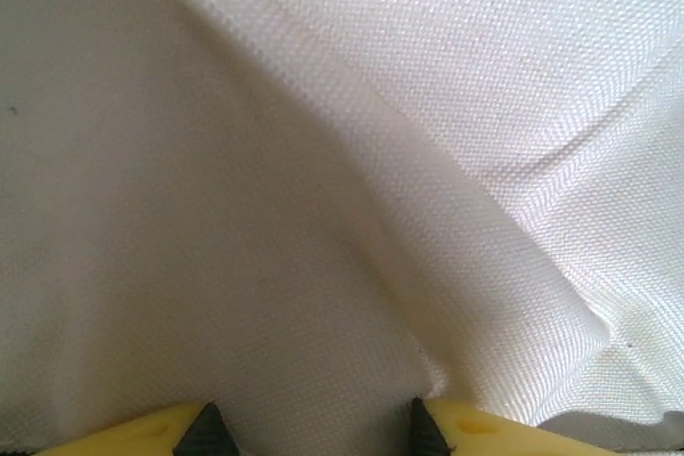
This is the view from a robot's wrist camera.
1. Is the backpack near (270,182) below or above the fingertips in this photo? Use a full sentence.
The backpack near (270,182) appears above the fingertips in the photo.
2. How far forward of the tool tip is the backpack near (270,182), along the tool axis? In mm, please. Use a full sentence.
The fingertips would draw even with the backpack near (270,182) after a forward move of 16 mm.
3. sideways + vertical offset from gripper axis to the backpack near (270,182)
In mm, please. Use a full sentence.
The sideways and vertical offset from the gripper's axis to the backpack near (270,182) is 7 mm left and 41 mm up.
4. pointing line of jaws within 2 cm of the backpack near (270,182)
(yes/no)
No
